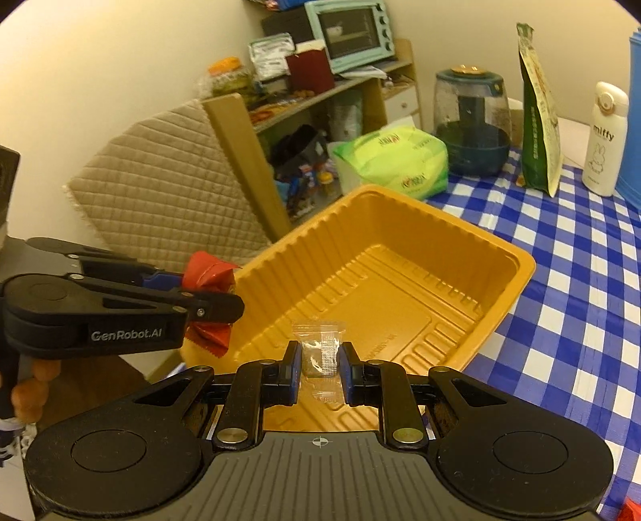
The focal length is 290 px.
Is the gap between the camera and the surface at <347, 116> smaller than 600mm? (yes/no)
No.
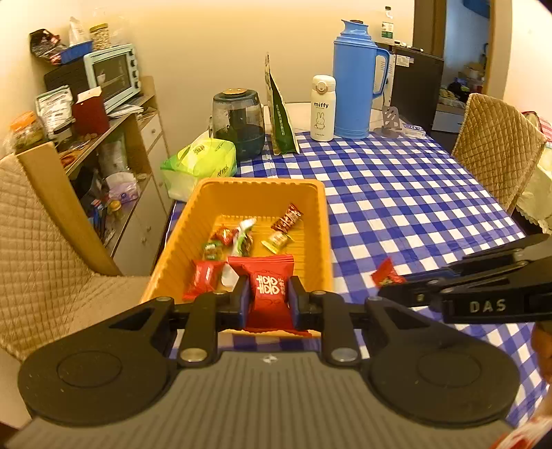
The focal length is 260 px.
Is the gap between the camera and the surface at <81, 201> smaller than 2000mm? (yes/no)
Yes.
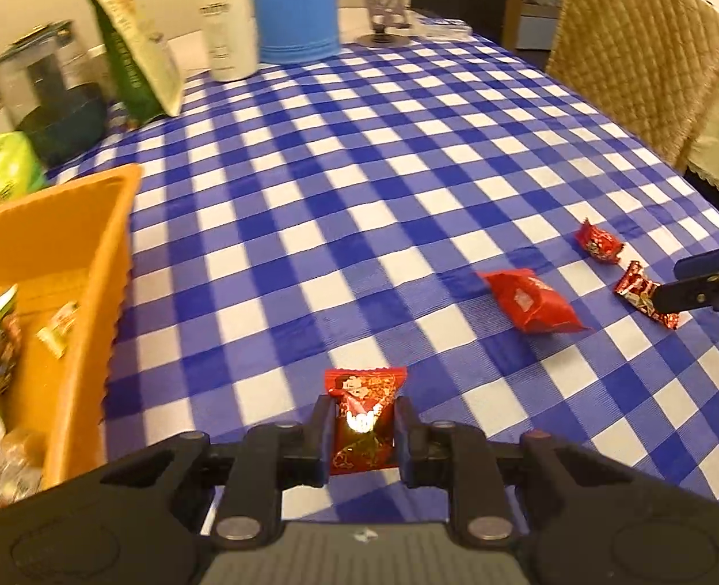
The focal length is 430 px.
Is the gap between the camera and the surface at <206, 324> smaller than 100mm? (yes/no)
No.
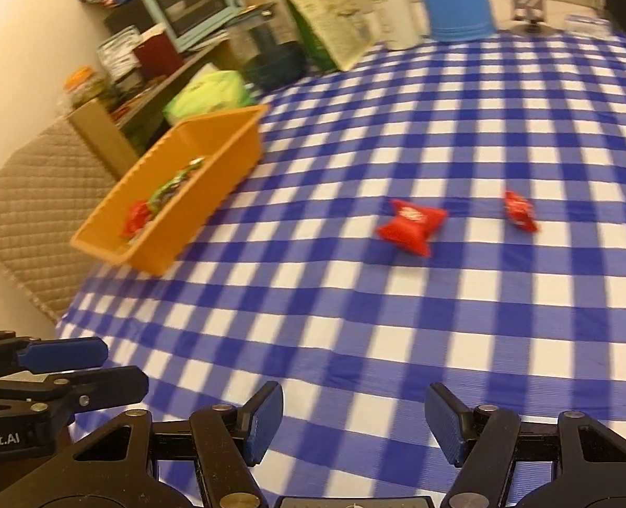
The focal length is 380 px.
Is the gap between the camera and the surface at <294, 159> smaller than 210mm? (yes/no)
No.
